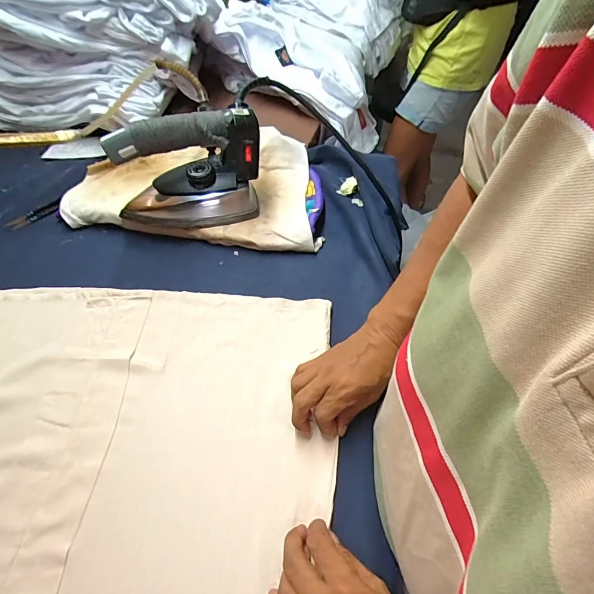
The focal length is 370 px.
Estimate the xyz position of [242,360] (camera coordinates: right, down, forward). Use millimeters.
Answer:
(-63, 74, 425)

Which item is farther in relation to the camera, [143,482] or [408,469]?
[143,482]

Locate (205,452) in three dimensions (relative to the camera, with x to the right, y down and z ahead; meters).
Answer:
(-0.091, 0.153, 0.364)

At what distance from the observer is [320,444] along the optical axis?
1.200 feet

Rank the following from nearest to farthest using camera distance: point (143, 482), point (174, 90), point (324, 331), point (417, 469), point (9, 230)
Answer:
point (417, 469) < point (143, 482) < point (324, 331) < point (9, 230) < point (174, 90)

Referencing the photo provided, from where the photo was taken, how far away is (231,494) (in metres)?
0.342

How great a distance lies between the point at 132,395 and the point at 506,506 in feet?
1.172

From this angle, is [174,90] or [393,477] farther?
[174,90]

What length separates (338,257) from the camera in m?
0.525

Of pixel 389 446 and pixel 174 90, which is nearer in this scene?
pixel 389 446

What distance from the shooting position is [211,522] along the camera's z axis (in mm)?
326

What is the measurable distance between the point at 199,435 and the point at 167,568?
0.109m

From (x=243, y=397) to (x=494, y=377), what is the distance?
27.2 cm

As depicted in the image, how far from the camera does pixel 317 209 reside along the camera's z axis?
1.790ft

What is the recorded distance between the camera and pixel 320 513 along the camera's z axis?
32.9 centimetres

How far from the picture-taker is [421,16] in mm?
1001

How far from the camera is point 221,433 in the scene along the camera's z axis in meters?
0.376

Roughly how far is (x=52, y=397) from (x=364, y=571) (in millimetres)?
352

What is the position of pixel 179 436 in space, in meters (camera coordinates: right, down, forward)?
(-0.119, 0.141, 0.373)

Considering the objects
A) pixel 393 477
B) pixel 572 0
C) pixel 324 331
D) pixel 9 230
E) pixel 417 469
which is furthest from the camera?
pixel 9 230

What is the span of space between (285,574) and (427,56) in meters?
1.247

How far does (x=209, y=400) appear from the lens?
396 mm

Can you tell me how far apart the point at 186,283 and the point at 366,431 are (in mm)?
296
